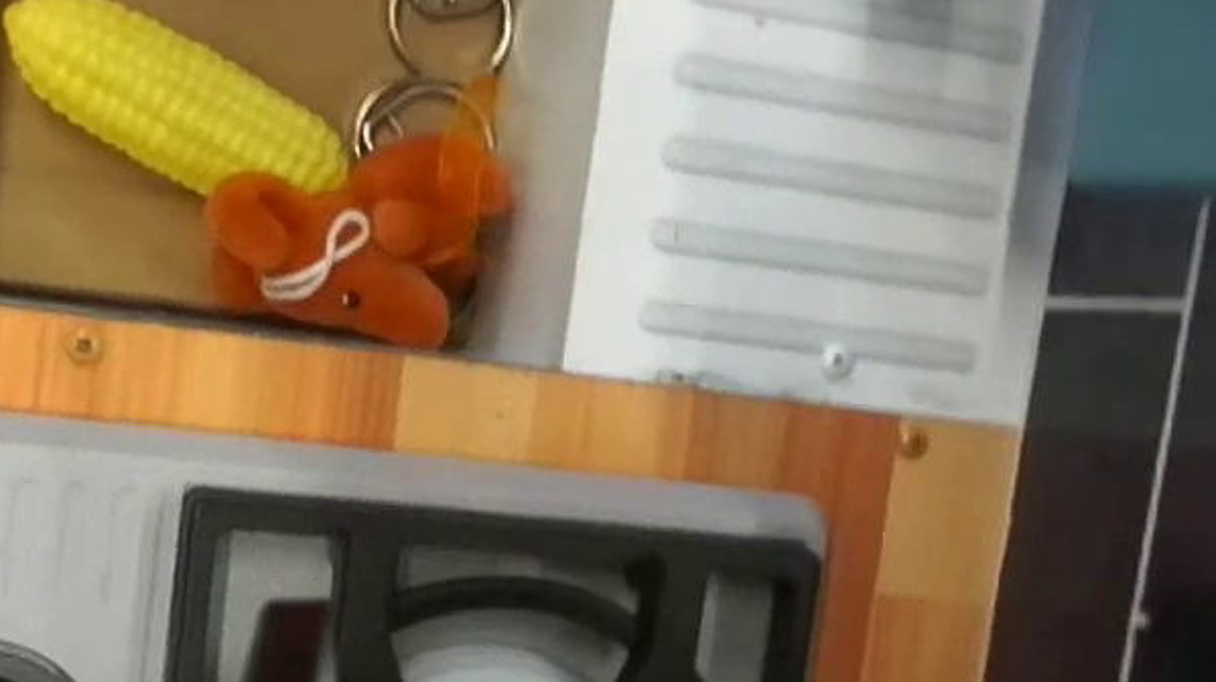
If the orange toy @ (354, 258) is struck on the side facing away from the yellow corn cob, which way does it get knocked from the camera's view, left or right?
left
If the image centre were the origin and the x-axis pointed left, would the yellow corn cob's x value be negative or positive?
positive
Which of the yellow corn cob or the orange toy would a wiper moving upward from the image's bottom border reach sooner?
the orange toy
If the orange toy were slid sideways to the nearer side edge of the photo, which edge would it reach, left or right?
left
